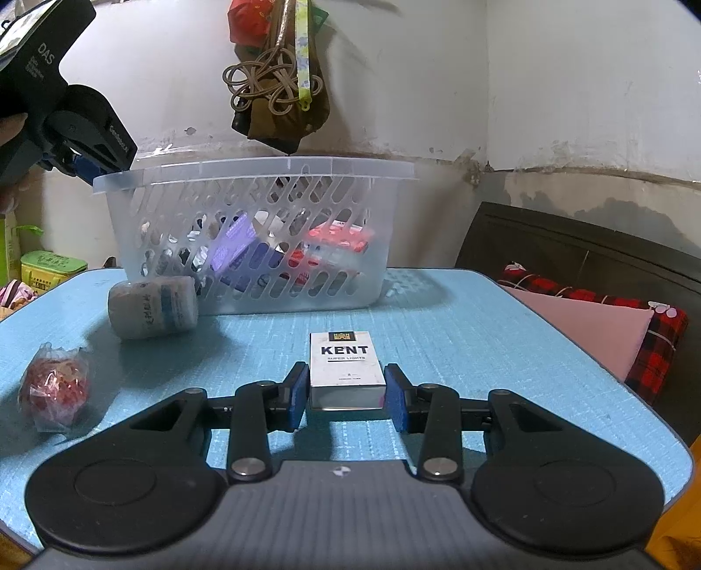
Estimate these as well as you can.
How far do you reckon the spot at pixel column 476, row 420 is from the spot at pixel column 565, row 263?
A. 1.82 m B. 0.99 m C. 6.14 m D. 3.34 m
B
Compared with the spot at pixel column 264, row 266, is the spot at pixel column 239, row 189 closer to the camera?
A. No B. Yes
B
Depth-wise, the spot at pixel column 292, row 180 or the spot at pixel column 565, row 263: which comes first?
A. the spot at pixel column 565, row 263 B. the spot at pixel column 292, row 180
B
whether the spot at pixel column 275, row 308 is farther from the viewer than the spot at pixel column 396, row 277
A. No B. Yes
A
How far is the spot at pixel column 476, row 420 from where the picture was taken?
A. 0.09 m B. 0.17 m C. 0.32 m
A
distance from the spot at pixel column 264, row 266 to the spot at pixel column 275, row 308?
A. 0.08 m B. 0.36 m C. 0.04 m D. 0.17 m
C
